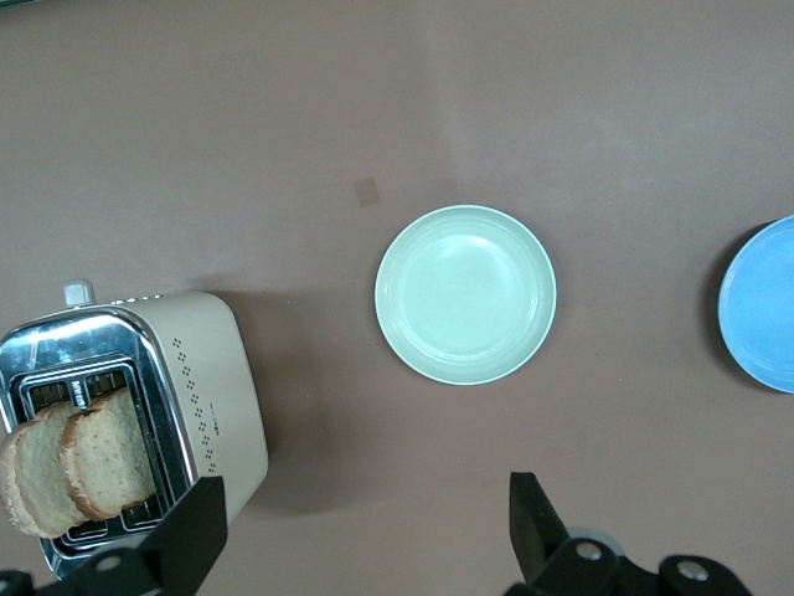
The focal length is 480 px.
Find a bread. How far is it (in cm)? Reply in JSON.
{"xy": [103, 458], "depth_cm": 39.0}
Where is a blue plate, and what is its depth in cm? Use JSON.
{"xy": [757, 294], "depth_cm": 52.7}
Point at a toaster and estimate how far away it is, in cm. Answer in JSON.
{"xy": [171, 348], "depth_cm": 41.9}
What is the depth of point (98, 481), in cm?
38.3
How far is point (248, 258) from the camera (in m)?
0.564
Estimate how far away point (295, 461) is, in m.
0.587
